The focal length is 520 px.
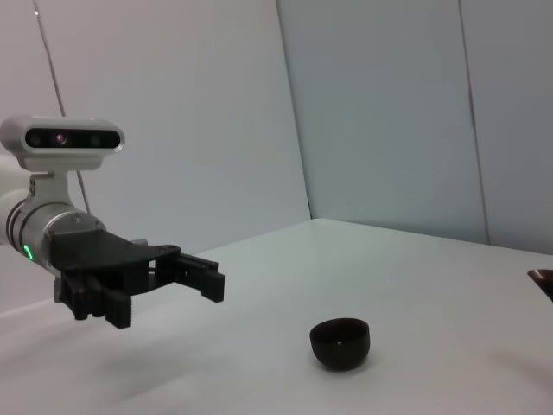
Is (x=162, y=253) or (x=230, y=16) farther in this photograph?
(x=230, y=16)

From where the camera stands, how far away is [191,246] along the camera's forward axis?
91.2cm

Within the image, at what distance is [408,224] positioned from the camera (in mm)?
835

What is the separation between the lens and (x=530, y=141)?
0.63 m

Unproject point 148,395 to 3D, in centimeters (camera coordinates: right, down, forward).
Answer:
(-11.5, 16.0, 45.0)

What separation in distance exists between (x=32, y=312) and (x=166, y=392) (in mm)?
387

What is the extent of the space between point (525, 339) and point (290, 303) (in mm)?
255

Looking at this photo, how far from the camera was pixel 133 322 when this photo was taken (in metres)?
0.63

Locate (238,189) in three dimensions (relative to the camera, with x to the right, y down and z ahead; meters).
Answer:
(-0.081, -0.035, 0.952)

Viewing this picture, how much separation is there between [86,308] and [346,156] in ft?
2.08

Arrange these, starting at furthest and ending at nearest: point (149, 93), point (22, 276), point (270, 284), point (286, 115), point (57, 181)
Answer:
1. point (286, 115)
2. point (149, 93)
3. point (22, 276)
4. point (270, 284)
5. point (57, 181)

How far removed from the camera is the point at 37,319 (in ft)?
2.32

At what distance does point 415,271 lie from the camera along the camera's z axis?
2.105 ft

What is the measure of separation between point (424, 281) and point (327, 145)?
40.7 centimetres

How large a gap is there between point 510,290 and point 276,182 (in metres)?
0.53

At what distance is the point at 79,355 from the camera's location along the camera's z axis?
0.56 metres

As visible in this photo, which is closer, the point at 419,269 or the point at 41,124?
the point at 41,124

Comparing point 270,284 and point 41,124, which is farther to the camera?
point 270,284

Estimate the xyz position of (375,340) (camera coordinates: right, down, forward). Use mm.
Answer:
(85, 120, 479)

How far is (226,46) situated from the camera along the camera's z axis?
912 mm

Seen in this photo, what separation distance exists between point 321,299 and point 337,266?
0.381ft

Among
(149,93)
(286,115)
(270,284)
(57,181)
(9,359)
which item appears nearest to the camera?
(57,181)

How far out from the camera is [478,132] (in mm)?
683
